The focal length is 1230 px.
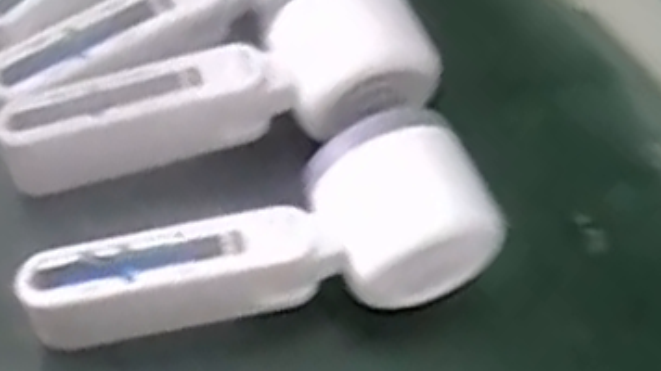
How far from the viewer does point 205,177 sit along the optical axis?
1.617 ft

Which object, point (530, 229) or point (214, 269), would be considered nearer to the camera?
point (214, 269)

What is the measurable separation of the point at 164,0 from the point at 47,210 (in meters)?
0.094

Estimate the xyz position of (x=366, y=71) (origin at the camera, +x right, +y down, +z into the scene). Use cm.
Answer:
(1.3, -4.2, 45.8)

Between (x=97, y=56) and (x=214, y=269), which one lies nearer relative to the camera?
(x=214, y=269)

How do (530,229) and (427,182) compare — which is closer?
(427,182)

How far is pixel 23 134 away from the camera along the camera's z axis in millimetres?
447

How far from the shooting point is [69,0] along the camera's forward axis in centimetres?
47.1

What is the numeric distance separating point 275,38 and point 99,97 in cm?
7.2

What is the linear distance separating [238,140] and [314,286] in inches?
2.82

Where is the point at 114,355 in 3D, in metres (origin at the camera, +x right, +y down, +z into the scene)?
(-0.078, 0.062, 0.443)

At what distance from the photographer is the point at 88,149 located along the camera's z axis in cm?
46.2

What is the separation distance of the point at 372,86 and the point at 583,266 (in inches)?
4.18

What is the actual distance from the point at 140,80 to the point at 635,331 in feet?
0.677

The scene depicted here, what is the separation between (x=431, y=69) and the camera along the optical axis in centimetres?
47.3

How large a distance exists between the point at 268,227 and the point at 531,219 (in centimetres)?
11.2

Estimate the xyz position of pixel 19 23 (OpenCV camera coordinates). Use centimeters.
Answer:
(-11.9, -6.2, 46.4)

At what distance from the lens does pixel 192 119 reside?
46.4cm

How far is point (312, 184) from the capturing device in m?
0.439

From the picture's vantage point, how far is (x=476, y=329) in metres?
0.459

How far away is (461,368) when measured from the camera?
1.480 ft
